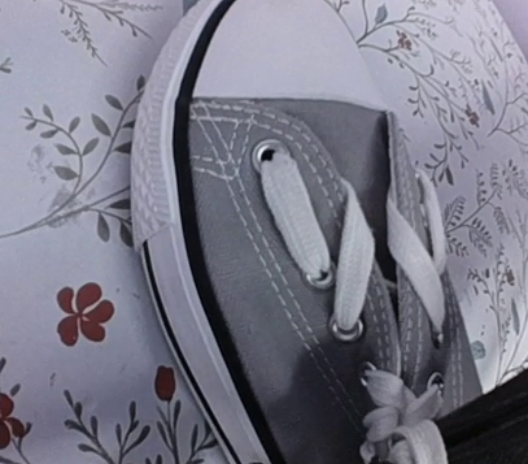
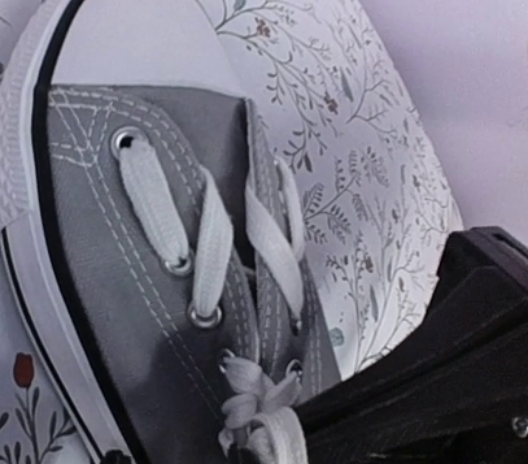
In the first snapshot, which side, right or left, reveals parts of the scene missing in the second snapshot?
left

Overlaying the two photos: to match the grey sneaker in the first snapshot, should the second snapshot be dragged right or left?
right

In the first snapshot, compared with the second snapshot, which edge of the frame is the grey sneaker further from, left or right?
left

